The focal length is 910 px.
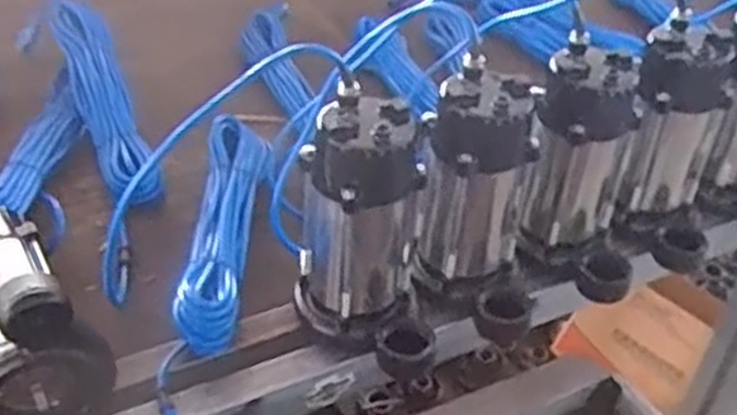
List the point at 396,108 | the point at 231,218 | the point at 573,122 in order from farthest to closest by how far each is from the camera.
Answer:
the point at 231,218
the point at 573,122
the point at 396,108

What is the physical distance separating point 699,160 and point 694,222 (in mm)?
86

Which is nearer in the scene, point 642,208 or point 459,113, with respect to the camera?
point 459,113

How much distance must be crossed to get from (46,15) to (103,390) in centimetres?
60.6

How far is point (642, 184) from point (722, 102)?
4.64 inches

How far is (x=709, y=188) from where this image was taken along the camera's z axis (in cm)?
106.9

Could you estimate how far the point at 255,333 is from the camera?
35.55 inches

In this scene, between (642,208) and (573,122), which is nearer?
(573,122)

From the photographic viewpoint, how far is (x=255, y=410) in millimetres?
847

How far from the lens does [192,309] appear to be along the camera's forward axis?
0.847 m

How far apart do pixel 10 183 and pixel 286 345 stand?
0.376 m

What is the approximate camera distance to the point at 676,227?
1038 mm

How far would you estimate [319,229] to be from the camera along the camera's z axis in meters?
0.855

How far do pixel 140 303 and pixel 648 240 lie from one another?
56.2 cm

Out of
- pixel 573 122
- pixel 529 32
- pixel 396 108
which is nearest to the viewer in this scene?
pixel 396 108

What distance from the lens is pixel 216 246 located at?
94.1 cm

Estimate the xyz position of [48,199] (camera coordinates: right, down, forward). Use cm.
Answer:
(-33.9, -0.8, 96.4)

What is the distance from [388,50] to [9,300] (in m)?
0.648

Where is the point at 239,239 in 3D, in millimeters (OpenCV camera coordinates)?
(-138, 34, 967)

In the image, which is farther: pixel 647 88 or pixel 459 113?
pixel 647 88

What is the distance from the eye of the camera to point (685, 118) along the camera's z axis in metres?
0.964

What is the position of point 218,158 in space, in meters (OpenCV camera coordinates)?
(-0.174, -0.057, 1.057)

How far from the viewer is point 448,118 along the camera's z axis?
2.758ft
